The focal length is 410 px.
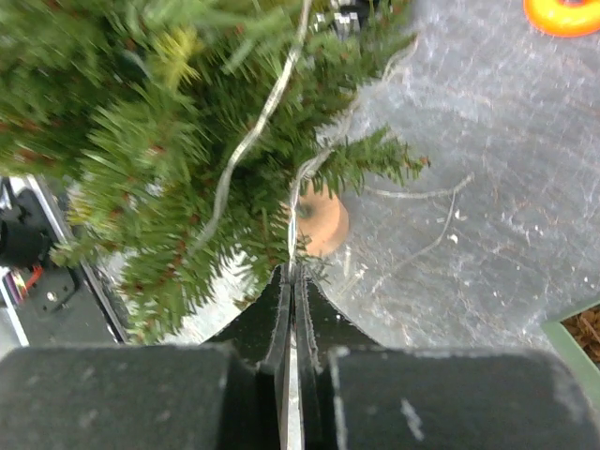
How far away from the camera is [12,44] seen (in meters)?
0.14

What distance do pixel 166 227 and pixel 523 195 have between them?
1.166 feet

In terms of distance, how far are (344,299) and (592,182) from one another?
26.3cm

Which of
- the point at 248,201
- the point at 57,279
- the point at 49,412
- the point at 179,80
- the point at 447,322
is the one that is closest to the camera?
the point at 49,412

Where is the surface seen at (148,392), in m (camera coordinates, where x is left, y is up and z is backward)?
(0.012, -0.013, -0.032)

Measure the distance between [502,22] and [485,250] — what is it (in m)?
0.26

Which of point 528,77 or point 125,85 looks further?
point 528,77

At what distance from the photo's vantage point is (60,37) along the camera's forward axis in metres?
0.14

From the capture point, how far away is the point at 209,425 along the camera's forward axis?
3.1 cm

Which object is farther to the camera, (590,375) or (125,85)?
(590,375)

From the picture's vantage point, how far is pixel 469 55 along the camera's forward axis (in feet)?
1.47

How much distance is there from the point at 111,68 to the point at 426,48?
1.315 feet

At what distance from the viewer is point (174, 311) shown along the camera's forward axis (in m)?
0.17

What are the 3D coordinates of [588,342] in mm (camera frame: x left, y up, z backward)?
(-226, -92, -315)

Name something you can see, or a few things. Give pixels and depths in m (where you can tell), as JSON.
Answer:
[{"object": "stump", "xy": [321, 220], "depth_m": 0.406}, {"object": "thin silvery string", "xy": [254, 131]}]

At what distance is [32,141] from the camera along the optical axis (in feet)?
0.51

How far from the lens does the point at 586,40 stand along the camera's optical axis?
413 mm

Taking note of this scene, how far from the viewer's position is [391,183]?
0.44m
